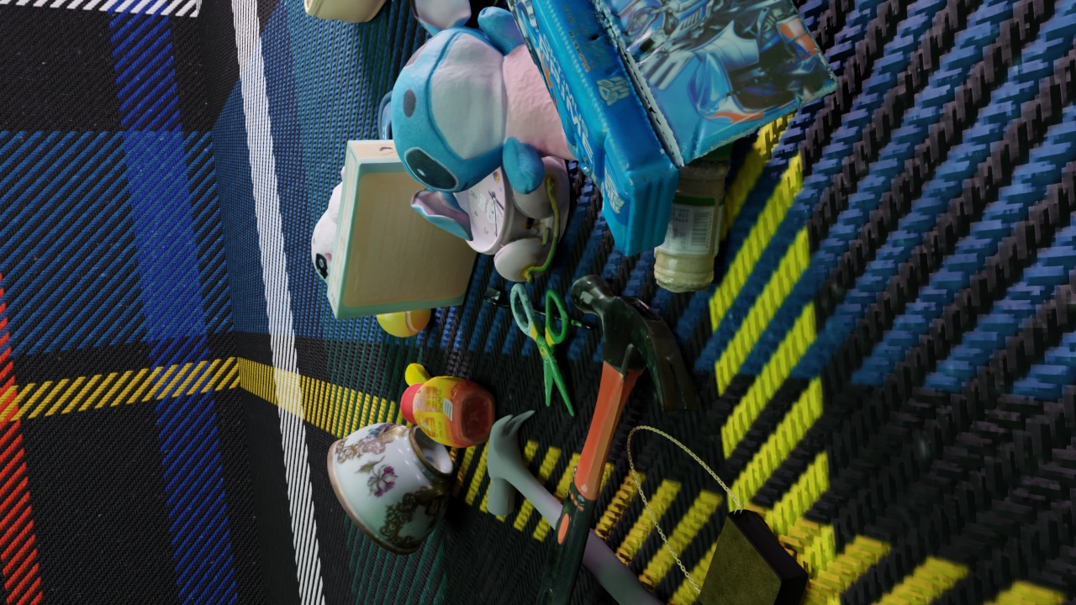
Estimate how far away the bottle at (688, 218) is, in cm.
47.2
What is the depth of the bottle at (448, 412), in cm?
83.5
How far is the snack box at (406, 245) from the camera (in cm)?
75.8
